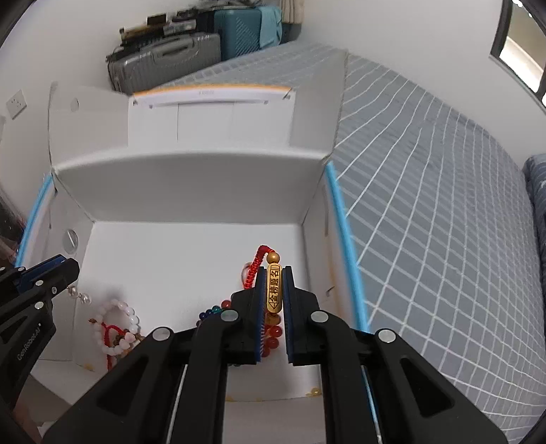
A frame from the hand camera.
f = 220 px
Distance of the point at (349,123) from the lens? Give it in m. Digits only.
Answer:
0.50
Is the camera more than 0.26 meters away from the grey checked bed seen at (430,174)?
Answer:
yes
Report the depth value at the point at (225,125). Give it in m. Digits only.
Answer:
0.38
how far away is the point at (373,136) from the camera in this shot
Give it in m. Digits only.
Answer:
0.48
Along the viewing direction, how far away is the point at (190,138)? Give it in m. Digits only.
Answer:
0.38
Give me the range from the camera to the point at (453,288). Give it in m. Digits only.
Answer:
0.26
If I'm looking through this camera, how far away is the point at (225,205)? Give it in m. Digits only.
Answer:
0.25
